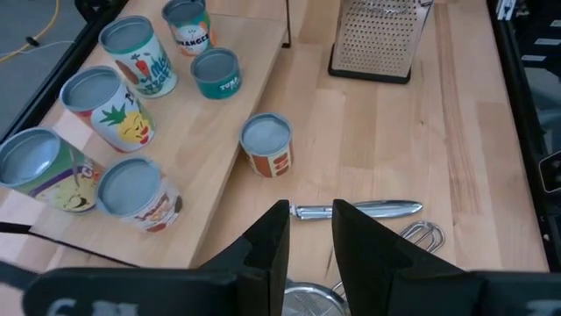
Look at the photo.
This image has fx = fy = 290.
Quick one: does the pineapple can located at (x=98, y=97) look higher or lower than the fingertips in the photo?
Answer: In the photo, the pineapple can located at (x=98, y=97) appears higher than the fingertips.
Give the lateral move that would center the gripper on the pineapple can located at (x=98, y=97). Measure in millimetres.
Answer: The lateral offset of the pineapple can located at (x=98, y=97) from the gripper fingertips is 212 millimetres left.
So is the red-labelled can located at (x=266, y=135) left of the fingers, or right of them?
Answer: The red-labelled can located at (x=266, y=135) is positioned to the gripper's left.
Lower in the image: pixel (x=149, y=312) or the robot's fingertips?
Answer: In the image, pixel (x=149, y=312) appears lower than the robot's fingertips.
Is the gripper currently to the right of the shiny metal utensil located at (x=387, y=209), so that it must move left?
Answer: No.
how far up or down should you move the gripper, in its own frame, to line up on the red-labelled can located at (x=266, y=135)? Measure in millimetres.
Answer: For the arm to point straight at the red-labelled can located at (x=266, y=135), its up/down shift in the end effector's frame is 35 millimetres down.
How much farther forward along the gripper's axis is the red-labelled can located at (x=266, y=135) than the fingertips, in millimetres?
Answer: Along the gripper's pointing direction, the red-labelled can located at (x=266, y=135) lies ahead of the fingertips by 246 millimetres.
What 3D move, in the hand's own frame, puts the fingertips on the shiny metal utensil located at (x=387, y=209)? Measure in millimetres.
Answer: The TCP reaches the shiny metal utensil located at (x=387, y=209) after a tool-frame translation of 114 millimetres right, 115 millimetres down and 204 millimetres forward.
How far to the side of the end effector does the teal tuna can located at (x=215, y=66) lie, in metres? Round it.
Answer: The lateral move that lines the hand up with the teal tuna can located at (x=215, y=66) is 0.10 metres left.
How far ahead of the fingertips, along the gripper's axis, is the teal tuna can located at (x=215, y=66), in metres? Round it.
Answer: Counting only the direction the gripper points, the teal tuna can located at (x=215, y=66) is ahead of the jaw tips by 0.31 metres.
